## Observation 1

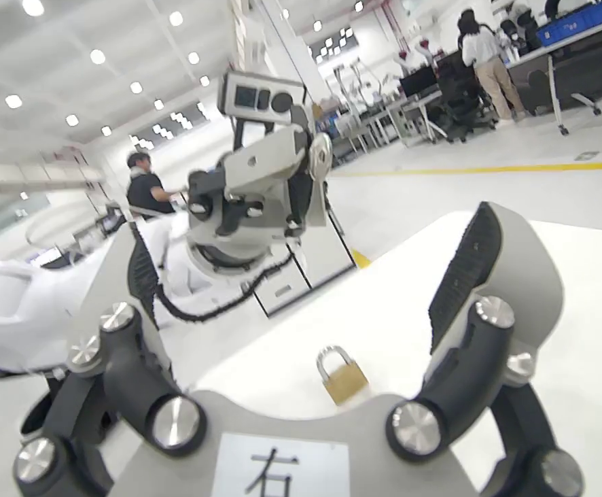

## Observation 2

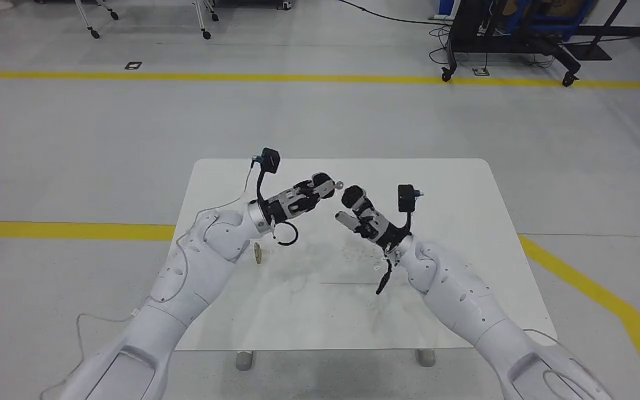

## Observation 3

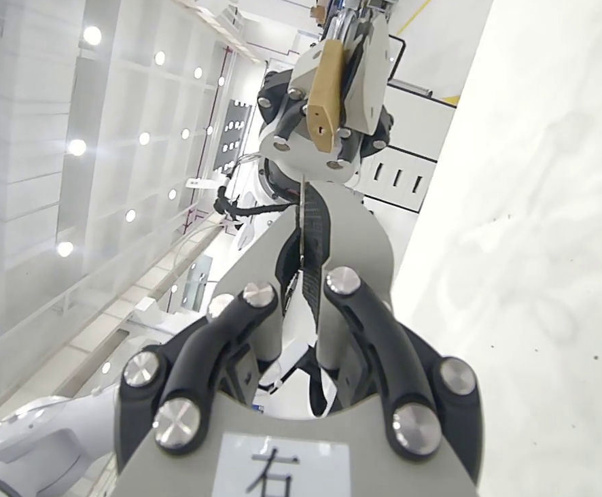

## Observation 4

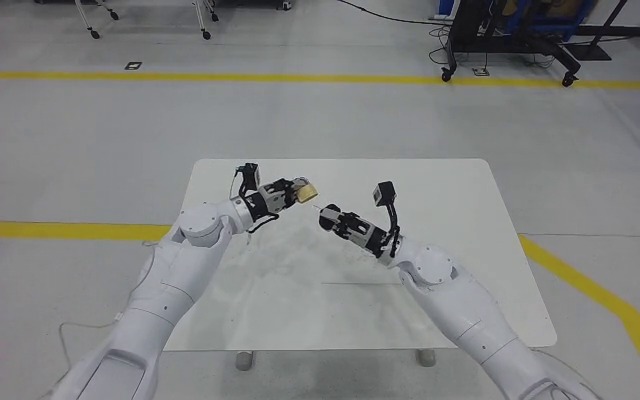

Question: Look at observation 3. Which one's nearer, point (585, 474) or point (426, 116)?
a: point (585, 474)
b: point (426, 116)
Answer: a

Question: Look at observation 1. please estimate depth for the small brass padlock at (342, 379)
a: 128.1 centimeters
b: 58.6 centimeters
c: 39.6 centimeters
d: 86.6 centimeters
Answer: c

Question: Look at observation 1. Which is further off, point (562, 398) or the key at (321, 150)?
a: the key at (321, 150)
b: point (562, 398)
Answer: b

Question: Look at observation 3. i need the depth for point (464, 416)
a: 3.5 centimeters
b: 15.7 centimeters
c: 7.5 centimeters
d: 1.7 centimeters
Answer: c

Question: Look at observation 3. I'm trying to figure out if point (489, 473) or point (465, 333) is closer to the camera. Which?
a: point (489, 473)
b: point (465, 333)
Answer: a

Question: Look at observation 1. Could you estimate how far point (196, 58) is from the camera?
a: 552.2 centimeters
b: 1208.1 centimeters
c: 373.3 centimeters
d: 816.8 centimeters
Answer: a

